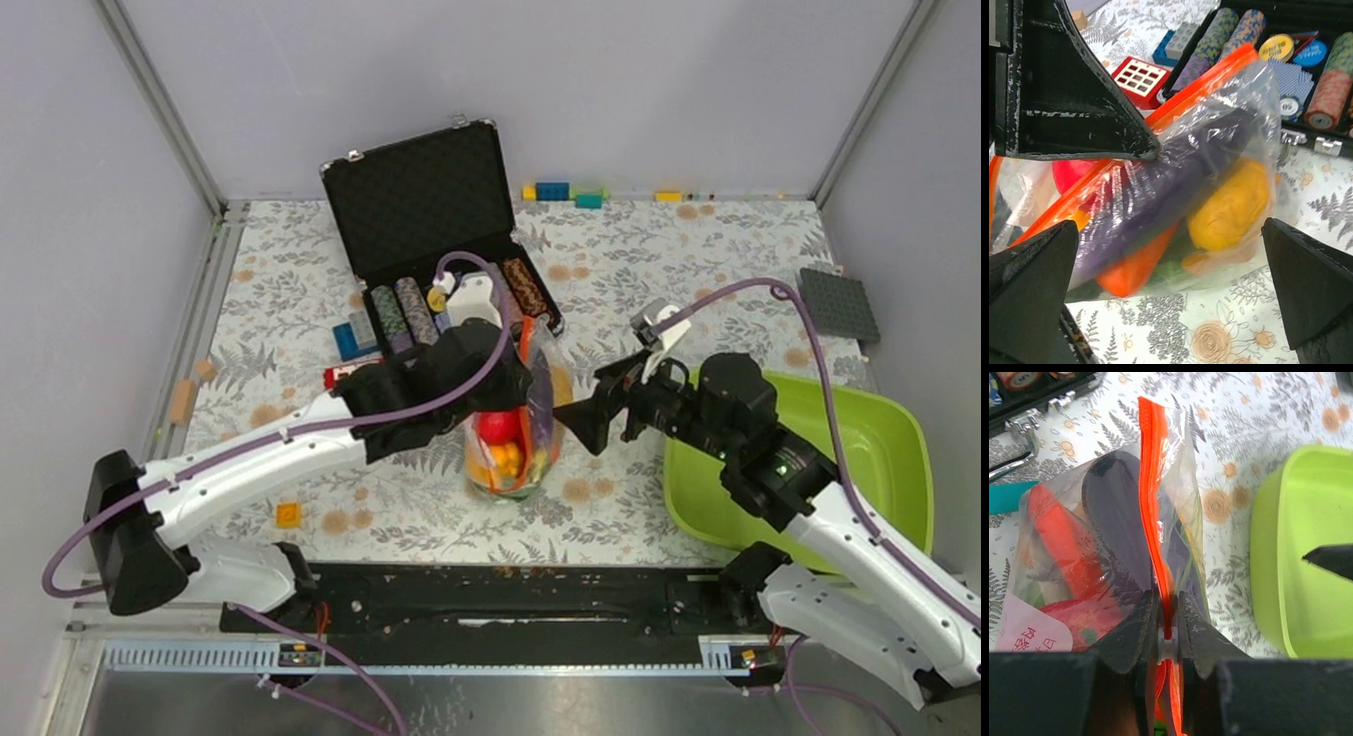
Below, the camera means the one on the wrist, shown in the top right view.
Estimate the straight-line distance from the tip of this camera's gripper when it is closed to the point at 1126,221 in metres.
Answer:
0.046

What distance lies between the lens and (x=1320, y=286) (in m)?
0.092

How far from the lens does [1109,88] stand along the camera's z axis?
0.168 meters

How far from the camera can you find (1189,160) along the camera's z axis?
0.198m

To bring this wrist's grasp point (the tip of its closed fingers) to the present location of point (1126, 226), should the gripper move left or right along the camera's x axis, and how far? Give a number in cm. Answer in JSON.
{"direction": "left", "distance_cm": 2.5}

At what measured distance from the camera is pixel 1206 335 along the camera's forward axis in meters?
0.346

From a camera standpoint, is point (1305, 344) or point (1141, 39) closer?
point (1305, 344)

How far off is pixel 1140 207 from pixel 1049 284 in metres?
0.081

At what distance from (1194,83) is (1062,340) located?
338 mm

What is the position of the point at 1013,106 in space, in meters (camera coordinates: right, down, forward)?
(-0.072, -0.034, 0.148)

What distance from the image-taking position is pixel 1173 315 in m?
0.365

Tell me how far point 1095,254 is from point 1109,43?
539mm

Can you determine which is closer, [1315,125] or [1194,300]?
[1194,300]

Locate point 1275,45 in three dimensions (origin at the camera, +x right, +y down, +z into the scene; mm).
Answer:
(153, -200, 482)

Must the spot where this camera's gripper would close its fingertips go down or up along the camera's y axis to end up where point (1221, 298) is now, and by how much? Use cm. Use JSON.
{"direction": "down", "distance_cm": 10.9}

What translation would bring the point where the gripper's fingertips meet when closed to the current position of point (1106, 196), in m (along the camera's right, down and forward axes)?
(-0.038, -0.011, 0.045)

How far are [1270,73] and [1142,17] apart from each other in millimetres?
520

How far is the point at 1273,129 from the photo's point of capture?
0.209 meters

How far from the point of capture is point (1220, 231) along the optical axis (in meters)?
0.215

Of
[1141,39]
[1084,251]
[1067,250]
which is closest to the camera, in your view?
[1067,250]

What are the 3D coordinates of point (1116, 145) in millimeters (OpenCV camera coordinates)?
(-31, -21, 186)

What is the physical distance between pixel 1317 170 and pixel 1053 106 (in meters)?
0.337

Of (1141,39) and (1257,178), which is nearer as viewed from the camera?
(1257,178)

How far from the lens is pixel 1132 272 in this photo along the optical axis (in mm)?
196

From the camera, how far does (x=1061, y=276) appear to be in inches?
5.01

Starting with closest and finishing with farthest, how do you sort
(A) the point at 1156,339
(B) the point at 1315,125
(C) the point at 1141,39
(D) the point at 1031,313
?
(D) the point at 1031,313, (A) the point at 1156,339, (B) the point at 1315,125, (C) the point at 1141,39

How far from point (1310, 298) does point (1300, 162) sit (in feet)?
1.118
